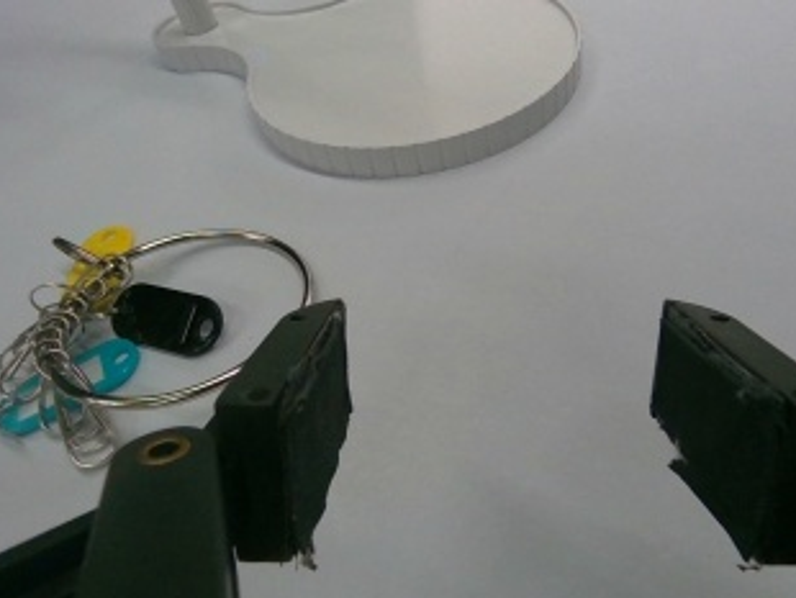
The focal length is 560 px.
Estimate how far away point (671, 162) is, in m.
0.224
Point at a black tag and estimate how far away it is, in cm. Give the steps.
Location: (168, 319)
Edge pixels: (160, 347), (174, 292)
Apparent size = √((174 - 160)² + (347 - 292)²) = 57 px
True size ≈ 2.0 cm
Depth = focal length · true size / apparent size = 560 · 2.0 / 57 = 19.6 cm
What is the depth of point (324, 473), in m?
0.082
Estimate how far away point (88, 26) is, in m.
0.379
